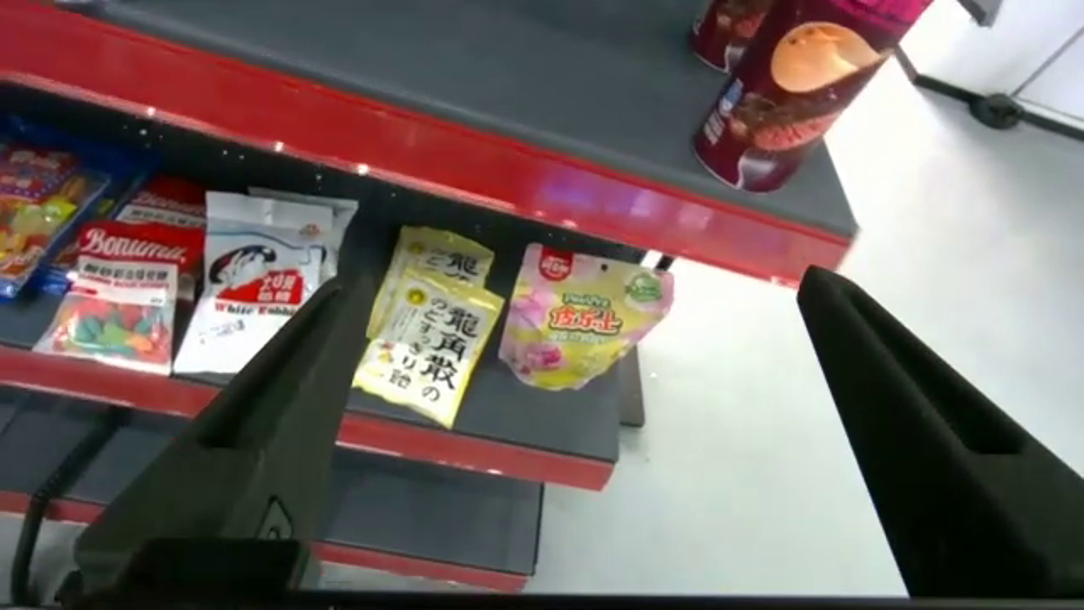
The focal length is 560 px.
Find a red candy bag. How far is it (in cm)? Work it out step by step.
Location: (110, 327)
Endpoints: (102, 361), (136, 226)
Size in the image = √((136 − 102)² + (361 − 226)²) = 139 px
Physical size ≈ 15.6 cm
Depth = focal length × physical size / size in the image = 560 × 15.6 / 139 = 62.8 cm
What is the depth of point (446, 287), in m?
0.730
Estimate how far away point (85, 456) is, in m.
0.884
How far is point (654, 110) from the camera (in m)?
0.369
